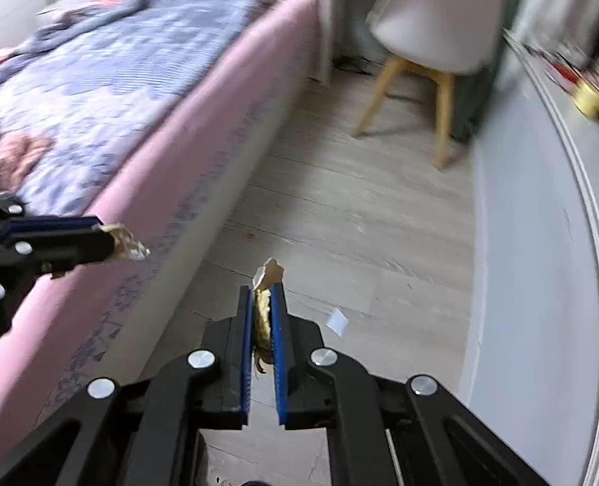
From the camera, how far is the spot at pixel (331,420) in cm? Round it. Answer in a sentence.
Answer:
The camera is 7 cm from the spot at pixel (331,420).
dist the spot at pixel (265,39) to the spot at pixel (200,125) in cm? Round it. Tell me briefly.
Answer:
Close to 44 cm.
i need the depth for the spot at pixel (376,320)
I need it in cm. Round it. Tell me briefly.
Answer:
About 87 cm.
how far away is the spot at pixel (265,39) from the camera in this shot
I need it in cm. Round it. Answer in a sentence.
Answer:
That's 86 cm.
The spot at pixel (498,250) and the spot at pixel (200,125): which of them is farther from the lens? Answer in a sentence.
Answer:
That would be the spot at pixel (498,250).
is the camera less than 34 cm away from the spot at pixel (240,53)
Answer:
no
